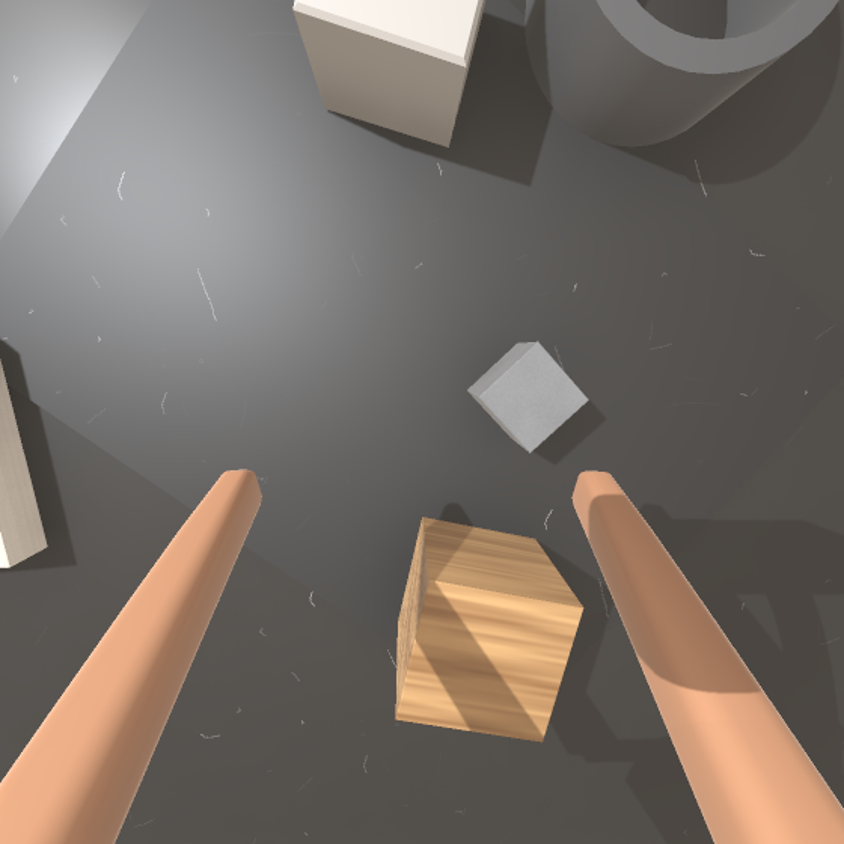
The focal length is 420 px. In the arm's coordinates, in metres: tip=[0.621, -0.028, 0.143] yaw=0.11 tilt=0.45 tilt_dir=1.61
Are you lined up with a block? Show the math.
Block: pixel (528, 394)
Spot straight below the gripper: (411, 422)
Error right in the image ≈ 0.045 m
Error up in the image ≈ 0.016 m
Image right, in the arm's axes = (cos(yaw), sin(yaw)) = (cos(0.11), sin(0.11)) = (0.994, 0.110)
Image up, in the arm's axes = (-sin(yaw), cos(yaw)) = (-0.110, 0.994)
Move = error right × image right + error up × image up = 0.045 × (0.994, 0.110) + 0.016 × (-0.110, 0.994) = (0.043, 0.021) m
Target = tip + move = (0.621, -0.028) + (0.043, 0.021) = (0.664, -0.007) m
Length of the move = √(0.043² + 0.021²) = 0.048 m
Lined up (within 0.02 m)? 0.048 ≥ 0.02, so no
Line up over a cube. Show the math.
Cube: pixel (392, 59)
Spot straight below the gripper: (411, 422)
Error right in the image ≈ -0.007 m
Error up in the image ≈ 0.125 m
Image right, in the arm's axes = (cos(yaw), sin(yaw)) = (cos(0.11), sin(0.11)) = (0.994, 0.110)
Image up, in the arm's axes = (-sin(yaw), cos(yaw)) = (-0.110, 0.994)
Move = error right × image right + error up × image up = -0.007 × (0.994, 0.110) + 0.125 × (-0.110, 0.994) = (-0.021, 0.123) m
Target = tip + move = (0.621, -0.028) + (-0.021, 0.123) = (0.600, 0.095) m
Length of the move = √((-0.021)² + 0.123²) = 0.125 m
Already lined up (within 0.02 m)? 0.125 ≥ 0.02, so no
